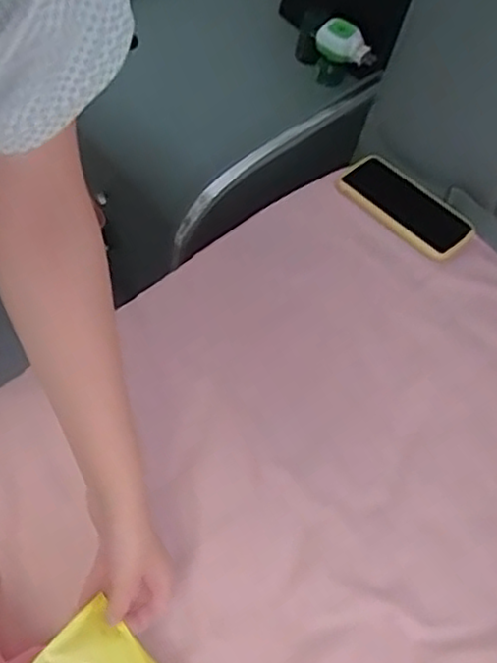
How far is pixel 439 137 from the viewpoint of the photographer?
2.873 ft

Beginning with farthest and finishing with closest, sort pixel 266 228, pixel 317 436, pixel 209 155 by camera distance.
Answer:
1. pixel 209 155
2. pixel 266 228
3. pixel 317 436

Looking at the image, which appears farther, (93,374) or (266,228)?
(266,228)

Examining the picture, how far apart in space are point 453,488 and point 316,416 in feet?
0.508

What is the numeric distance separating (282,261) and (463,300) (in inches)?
8.43

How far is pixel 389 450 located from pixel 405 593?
0.146m

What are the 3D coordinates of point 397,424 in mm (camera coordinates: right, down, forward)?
(157, 100, 732)

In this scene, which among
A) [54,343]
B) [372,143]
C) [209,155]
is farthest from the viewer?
[209,155]

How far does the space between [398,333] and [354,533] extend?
237 mm

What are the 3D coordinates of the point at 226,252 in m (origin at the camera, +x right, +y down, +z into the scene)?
(-0.028, -0.092, 0.825)

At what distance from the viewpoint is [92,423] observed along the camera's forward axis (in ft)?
1.508

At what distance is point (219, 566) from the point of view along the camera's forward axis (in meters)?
0.632

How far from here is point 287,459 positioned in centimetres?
70.3

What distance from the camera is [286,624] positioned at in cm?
61.8

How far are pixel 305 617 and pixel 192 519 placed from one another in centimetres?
14.1

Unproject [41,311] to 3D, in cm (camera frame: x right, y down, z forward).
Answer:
(-13.3, -1.3, 43.1)

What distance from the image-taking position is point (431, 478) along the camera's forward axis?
702 millimetres

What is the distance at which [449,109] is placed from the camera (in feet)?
2.791

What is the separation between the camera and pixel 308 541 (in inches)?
26.07

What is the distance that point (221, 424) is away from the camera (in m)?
0.710

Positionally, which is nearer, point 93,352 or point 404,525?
point 93,352

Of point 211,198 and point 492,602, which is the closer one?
point 492,602

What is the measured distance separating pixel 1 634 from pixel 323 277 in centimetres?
51.9
